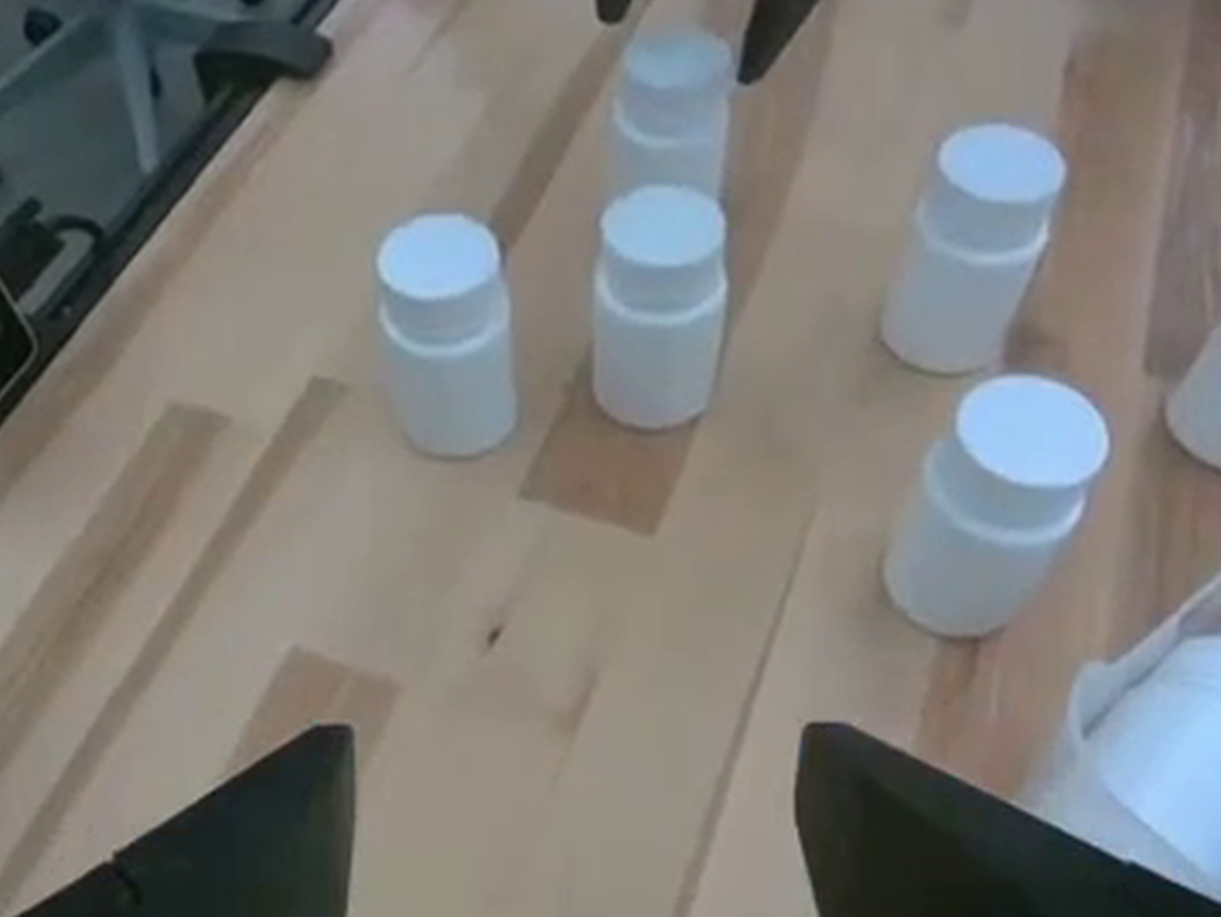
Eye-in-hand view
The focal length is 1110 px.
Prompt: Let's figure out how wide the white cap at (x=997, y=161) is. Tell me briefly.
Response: Something like 3.4cm.

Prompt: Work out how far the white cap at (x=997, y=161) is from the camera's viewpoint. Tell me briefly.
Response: Roughly 32.1cm from the viewpoint.

